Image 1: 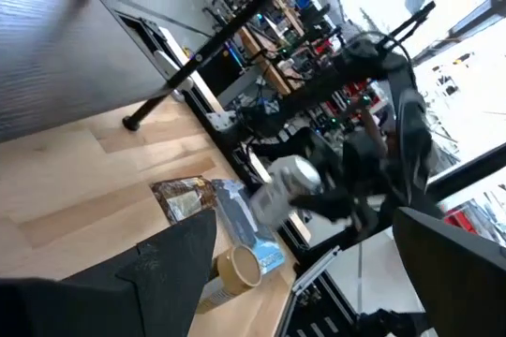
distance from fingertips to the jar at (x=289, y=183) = 30.9 cm
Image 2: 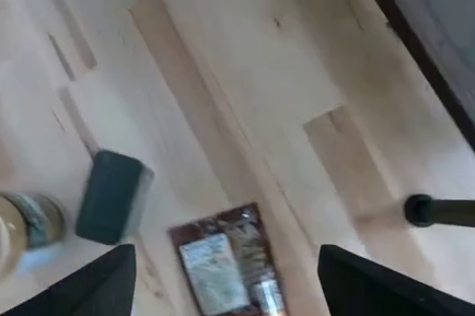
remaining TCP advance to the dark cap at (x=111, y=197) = 11.4 cm
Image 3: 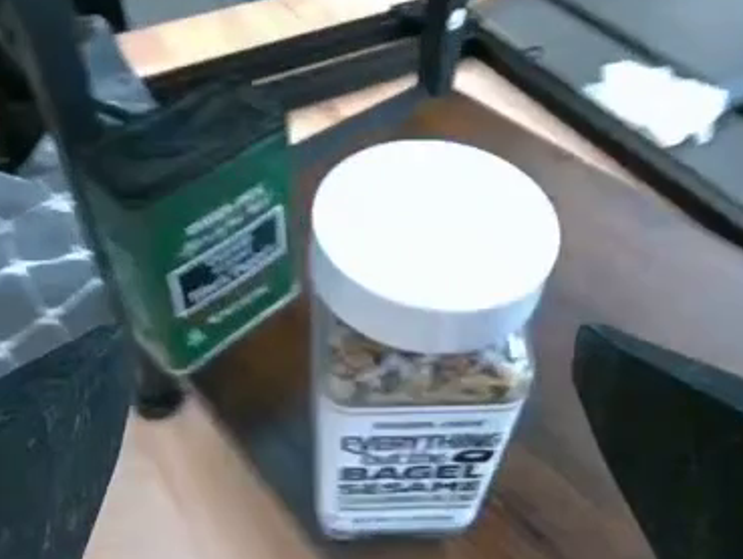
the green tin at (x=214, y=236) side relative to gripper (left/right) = left
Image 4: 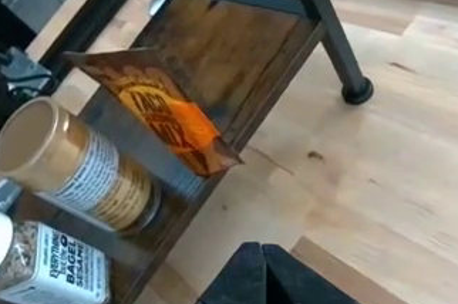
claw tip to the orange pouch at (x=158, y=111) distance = 20.5 cm
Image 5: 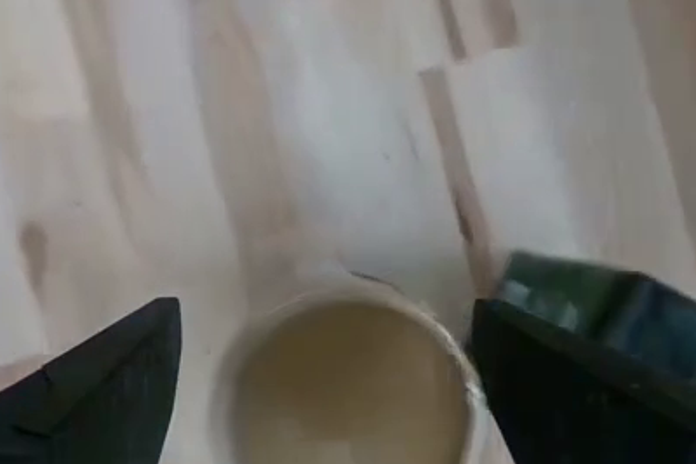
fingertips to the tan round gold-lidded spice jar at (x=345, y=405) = 0.5 cm right, 2.4 cm down and 0.6 cm forward
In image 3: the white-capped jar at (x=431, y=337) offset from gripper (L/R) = 1.3 cm right
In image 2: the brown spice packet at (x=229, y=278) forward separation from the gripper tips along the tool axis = 16.9 cm
